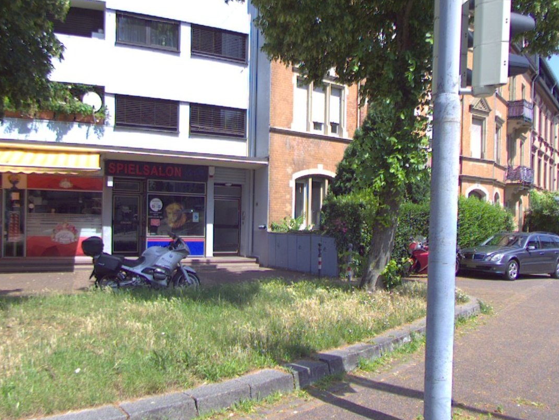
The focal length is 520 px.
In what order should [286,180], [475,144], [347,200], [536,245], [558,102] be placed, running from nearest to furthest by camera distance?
[347,200], [536,245], [286,180], [475,144], [558,102]

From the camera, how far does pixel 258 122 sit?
1861 centimetres

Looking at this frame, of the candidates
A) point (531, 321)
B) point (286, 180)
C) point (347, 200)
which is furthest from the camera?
point (286, 180)

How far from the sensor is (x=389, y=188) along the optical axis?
1661cm

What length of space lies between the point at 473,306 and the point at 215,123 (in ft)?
39.0

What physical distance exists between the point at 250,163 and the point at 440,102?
14710 mm

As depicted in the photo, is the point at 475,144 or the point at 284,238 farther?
the point at 475,144

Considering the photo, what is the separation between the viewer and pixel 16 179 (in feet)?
51.0

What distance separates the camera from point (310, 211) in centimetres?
1904

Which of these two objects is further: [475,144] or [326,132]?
[475,144]

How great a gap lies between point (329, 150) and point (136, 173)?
7.14m

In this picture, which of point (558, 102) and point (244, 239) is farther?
point (558, 102)

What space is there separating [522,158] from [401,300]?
27180 mm

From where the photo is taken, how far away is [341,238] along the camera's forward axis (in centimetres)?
1435

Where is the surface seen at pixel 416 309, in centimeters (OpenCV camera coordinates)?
(203, 142, 774)

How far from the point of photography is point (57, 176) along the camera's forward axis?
15993mm

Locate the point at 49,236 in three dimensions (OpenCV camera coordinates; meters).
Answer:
(-7.26, 0.81, 15.88)

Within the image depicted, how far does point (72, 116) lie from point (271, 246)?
299 inches

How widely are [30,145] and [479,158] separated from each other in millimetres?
19537

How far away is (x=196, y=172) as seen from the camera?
17.8 metres

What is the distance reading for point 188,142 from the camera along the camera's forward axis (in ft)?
57.9

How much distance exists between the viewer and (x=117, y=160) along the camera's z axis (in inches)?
653

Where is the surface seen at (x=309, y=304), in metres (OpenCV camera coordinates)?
(0.44, 1.36, 7.75)
